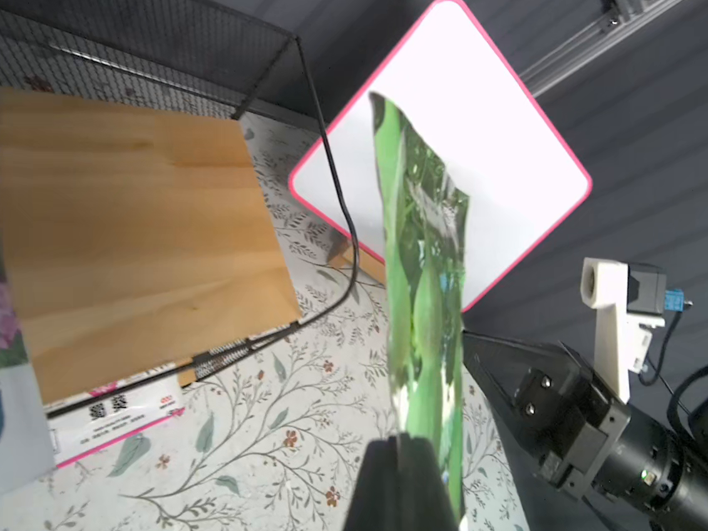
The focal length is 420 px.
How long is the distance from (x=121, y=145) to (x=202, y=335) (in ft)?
0.380

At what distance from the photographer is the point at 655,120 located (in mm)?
601

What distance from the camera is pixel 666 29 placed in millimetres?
583

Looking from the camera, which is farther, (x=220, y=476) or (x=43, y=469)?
(x=220, y=476)

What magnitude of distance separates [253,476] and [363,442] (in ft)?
0.478

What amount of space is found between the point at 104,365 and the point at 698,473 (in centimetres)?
35.7

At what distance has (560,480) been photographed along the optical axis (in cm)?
27.5

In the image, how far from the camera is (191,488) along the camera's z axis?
0.386 m

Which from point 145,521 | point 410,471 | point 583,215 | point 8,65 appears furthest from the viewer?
point 583,215

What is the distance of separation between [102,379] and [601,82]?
0.771 meters

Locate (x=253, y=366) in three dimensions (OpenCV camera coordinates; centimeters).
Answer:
(-10.1, 9.5, 46.0)

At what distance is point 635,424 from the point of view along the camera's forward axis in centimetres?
27.6

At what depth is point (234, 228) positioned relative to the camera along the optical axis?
0.957 feet

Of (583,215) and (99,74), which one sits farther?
(583,215)

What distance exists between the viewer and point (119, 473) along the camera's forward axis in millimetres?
356

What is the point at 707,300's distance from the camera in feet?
1.875

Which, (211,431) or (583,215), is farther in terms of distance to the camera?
(583,215)

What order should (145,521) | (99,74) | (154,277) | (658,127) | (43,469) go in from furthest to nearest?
(658,127) → (99,74) → (145,521) → (154,277) → (43,469)

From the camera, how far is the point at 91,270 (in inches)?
8.89

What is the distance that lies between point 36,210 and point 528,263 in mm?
720

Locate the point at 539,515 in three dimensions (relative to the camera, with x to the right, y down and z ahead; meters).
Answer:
(0.316, 0.391, 0.728)

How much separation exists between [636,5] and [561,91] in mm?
160

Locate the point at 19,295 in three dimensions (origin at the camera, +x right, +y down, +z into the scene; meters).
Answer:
(-0.147, 0.011, 0.204)
